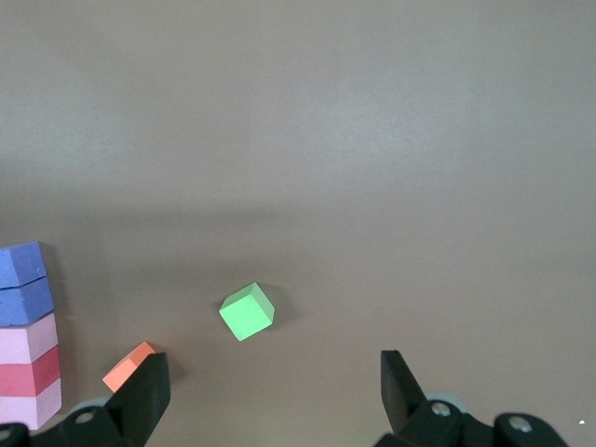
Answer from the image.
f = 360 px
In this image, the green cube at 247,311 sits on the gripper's left.
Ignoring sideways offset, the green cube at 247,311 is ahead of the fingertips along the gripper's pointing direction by 15 in.
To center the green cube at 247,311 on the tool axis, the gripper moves 3 in left and 5 in down.
